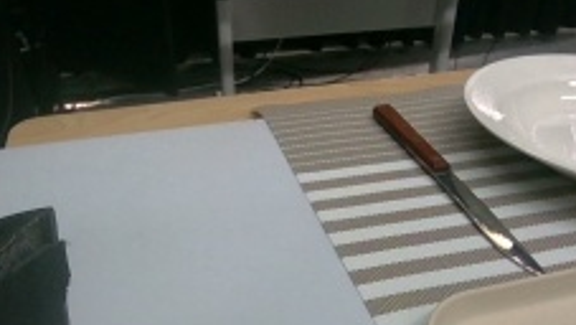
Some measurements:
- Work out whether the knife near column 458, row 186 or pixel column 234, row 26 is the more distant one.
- Pixel column 234, row 26 is deeper.
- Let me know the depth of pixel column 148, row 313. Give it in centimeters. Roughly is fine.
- It's about 26 centimeters away.
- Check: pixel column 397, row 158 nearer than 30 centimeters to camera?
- No
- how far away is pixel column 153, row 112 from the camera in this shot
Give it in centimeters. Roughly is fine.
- I'd estimate 50 centimeters.
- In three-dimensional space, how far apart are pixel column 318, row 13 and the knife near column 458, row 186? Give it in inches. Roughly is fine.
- It comes to 61 inches.
